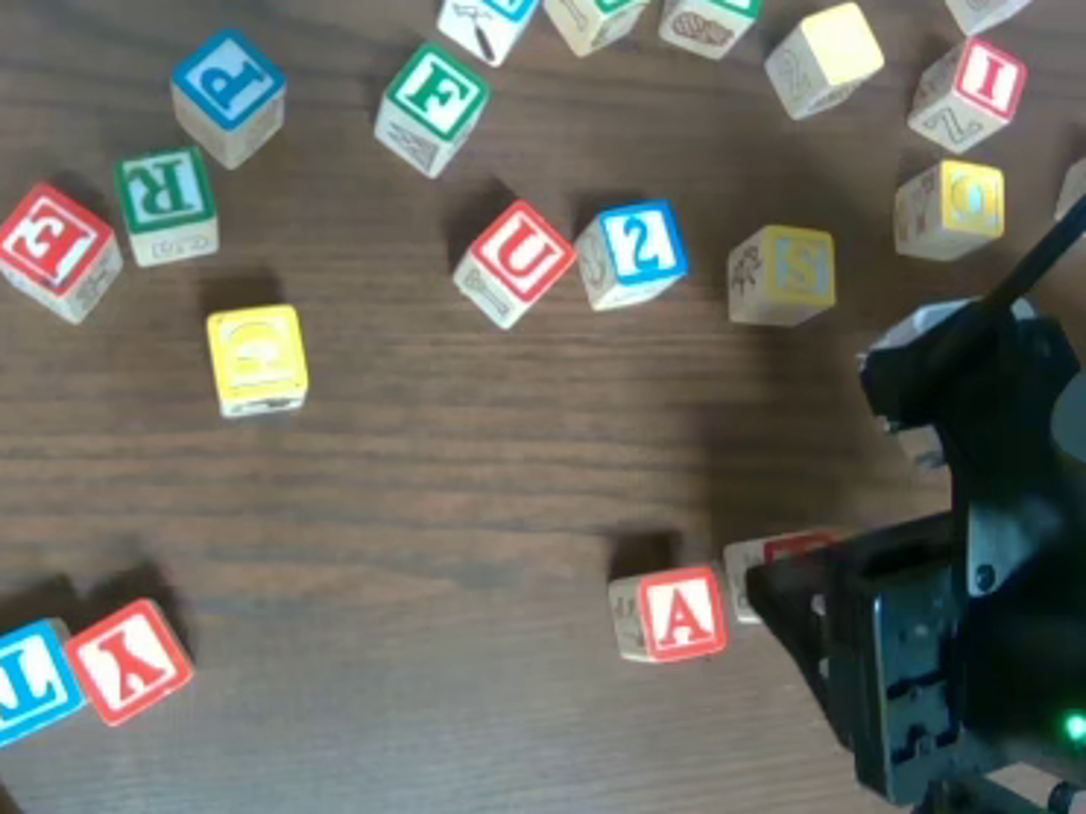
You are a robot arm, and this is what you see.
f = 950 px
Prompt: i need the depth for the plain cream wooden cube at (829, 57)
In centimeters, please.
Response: Roughly 38.4 centimeters

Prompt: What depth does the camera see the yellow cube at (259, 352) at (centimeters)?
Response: Roughly 32.1 centimeters

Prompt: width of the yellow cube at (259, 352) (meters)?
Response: Roughly 0.029 meters

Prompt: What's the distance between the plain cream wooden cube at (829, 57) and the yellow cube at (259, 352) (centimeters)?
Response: Roughly 26.3 centimeters

